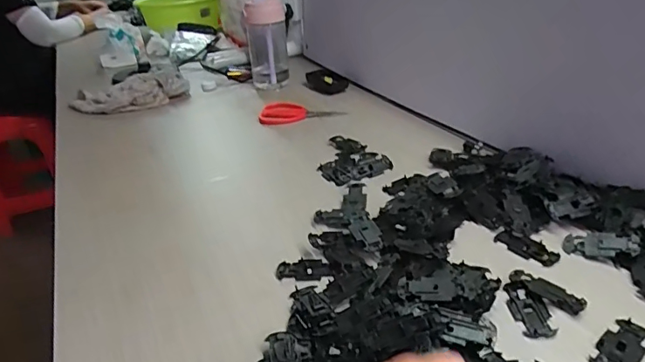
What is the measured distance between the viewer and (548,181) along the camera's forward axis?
1.807 ft

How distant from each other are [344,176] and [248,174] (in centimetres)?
16.0

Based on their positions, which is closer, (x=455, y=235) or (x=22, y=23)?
(x=455, y=235)

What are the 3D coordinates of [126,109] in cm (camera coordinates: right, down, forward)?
(-37.8, -13.8, 92.6)

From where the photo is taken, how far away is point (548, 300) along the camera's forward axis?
431 mm

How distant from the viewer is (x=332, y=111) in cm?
85.6

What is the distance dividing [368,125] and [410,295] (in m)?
0.448

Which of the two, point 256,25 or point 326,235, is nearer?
point 326,235

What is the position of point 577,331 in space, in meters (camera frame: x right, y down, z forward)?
(0.208, 0.123, 0.403)

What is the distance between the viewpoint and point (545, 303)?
1.408ft

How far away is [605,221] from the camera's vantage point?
1.680 feet

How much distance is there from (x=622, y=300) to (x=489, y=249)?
0.393ft

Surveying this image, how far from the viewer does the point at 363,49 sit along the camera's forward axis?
1253 millimetres

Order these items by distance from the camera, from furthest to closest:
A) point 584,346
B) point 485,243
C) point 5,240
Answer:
point 5,240
point 485,243
point 584,346

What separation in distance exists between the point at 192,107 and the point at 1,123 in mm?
1231

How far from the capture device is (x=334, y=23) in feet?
3.900

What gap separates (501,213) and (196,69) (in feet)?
2.825

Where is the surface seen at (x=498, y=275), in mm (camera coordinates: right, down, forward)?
(165, 88, 459)

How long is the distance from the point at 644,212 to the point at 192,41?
1.104 m

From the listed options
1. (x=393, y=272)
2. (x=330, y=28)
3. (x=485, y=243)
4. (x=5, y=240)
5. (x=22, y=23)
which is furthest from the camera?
(x=5, y=240)

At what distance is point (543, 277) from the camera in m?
0.455

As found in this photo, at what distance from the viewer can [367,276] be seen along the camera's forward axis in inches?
17.95

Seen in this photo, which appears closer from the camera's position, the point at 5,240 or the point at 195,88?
the point at 195,88
